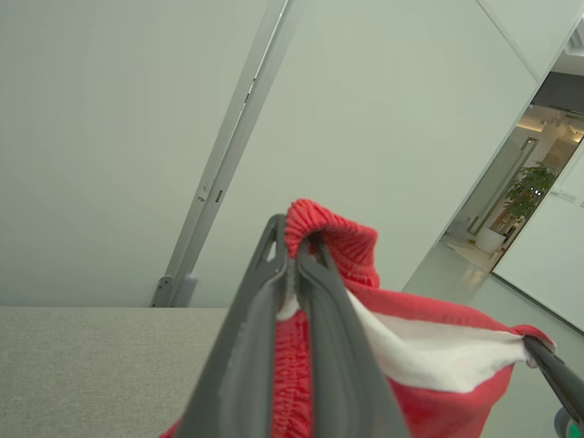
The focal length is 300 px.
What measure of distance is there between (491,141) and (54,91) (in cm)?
142.6

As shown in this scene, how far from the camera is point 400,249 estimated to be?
49.18 inches

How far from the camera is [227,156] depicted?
707 millimetres

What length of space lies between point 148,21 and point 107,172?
0.981 feet

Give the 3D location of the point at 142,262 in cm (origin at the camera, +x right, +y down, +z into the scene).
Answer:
(-36.9, 10.7, 71.5)

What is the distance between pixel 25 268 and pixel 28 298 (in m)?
0.080

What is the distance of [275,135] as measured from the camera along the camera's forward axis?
0.744 m

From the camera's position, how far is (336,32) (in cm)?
69.4

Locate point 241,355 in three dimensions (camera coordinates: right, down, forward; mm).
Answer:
(-10, 28, 62)

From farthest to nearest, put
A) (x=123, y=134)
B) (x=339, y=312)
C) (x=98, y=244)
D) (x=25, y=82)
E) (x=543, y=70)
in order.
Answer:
1. (x=543, y=70)
2. (x=98, y=244)
3. (x=123, y=134)
4. (x=25, y=82)
5. (x=339, y=312)

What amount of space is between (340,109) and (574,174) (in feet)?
11.644

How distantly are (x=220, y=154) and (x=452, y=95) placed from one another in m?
0.793

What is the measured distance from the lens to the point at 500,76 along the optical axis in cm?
105.7

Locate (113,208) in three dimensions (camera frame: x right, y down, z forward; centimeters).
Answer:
(-38.8, -2.2, 62.3)

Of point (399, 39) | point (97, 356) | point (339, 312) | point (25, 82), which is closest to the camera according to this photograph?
point (339, 312)

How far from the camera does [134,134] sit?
0.578 meters

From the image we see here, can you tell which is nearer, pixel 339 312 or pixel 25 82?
pixel 339 312

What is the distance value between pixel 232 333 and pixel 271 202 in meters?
0.771

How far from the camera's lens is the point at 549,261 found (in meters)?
3.139

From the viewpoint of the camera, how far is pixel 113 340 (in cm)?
41.2

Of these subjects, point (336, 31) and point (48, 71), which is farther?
point (336, 31)

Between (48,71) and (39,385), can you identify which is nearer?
(39,385)

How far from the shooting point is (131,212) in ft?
2.120
